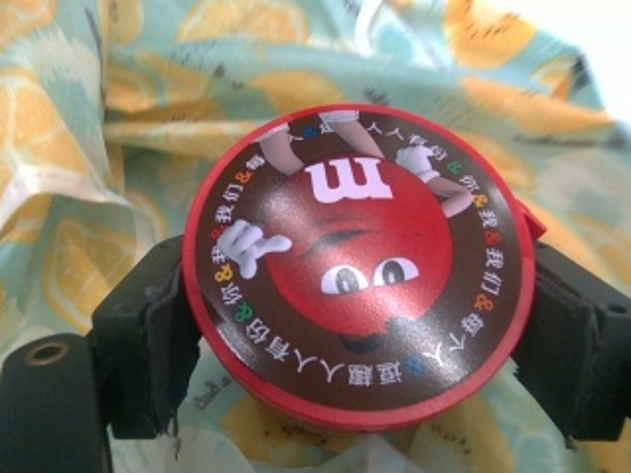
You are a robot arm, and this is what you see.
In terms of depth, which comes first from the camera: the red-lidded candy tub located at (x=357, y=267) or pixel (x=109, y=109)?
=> the red-lidded candy tub located at (x=357, y=267)
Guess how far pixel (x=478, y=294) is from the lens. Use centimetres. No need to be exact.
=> 7 centimetres
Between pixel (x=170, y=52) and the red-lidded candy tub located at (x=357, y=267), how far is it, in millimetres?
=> 113 millimetres
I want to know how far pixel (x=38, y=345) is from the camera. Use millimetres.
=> 65 millimetres
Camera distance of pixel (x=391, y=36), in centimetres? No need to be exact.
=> 17 centimetres
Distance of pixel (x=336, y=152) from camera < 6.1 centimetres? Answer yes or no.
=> no
